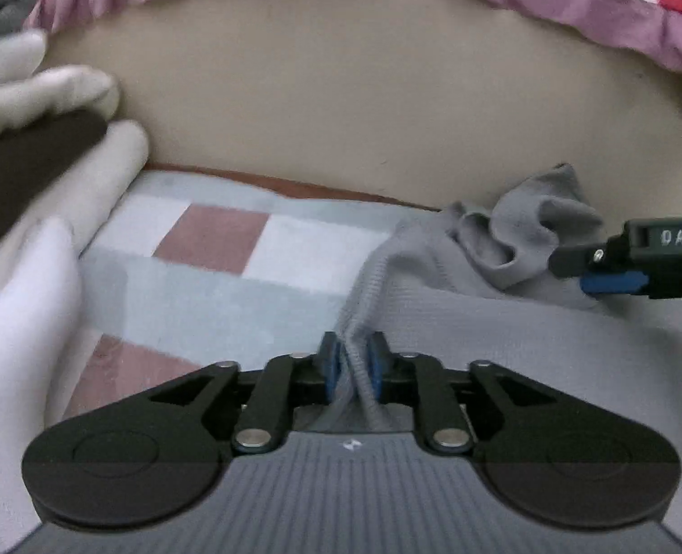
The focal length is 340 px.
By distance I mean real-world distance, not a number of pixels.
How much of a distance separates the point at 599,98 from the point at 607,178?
75 mm

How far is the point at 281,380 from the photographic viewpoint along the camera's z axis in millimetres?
89

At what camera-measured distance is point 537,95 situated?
0.632 feet

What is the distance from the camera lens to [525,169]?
0.234 meters

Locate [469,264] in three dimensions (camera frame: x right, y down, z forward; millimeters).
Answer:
(85, -8, 212)

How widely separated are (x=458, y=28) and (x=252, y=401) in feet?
0.804

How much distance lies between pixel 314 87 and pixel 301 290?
15.2 centimetres

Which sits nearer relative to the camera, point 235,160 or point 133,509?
point 133,509

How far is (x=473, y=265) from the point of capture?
21.1 centimetres

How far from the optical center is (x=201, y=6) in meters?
0.179

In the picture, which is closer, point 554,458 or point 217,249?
point 554,458

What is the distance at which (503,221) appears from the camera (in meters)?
0.222

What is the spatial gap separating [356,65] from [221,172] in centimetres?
14.7

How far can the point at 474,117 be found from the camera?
0.217m

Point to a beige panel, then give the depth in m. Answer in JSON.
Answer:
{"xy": [346, 95], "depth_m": 0.224}

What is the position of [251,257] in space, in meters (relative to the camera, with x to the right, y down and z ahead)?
(-0.056, -0.012, 0.205)

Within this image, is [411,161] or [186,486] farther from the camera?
[411,161]

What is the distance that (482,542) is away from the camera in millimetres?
34

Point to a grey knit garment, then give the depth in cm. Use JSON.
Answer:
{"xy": [481, 325], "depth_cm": 17.9}
